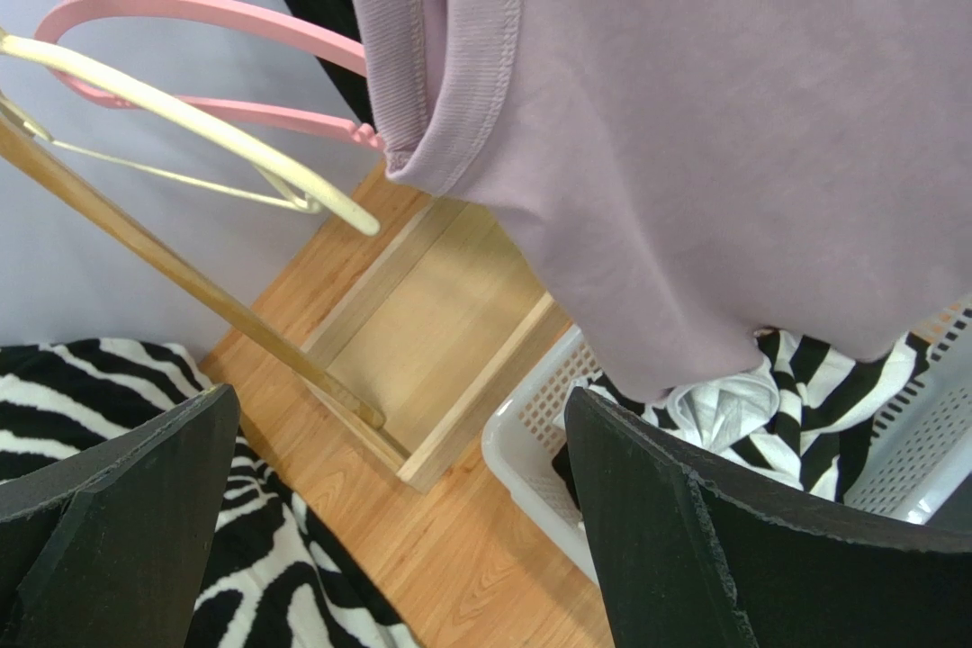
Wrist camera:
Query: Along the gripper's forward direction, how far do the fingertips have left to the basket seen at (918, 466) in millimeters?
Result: 105 mm
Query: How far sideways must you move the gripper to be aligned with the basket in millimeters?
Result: 354 mm right
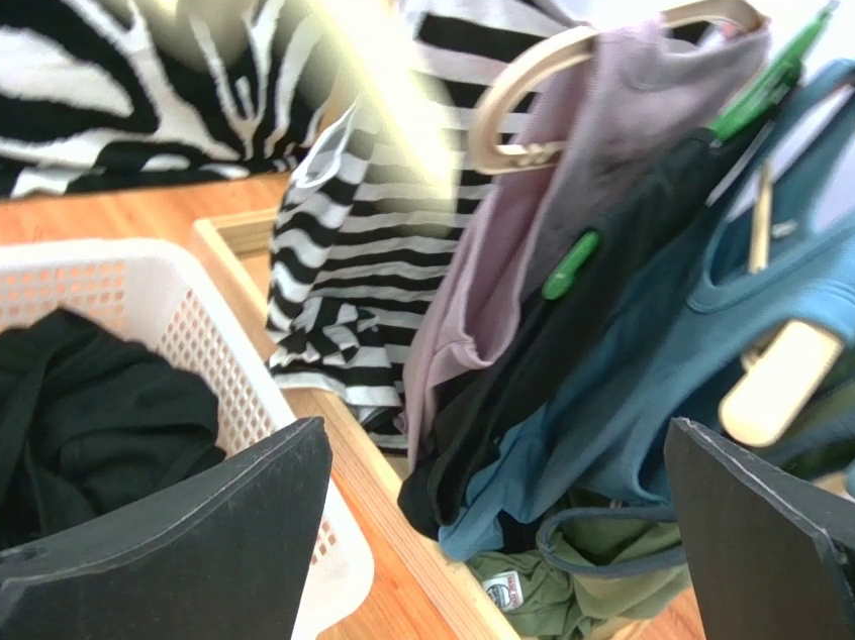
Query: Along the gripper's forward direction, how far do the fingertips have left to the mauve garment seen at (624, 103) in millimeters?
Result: 244 mm
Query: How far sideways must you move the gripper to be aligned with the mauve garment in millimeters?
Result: 66 mm right
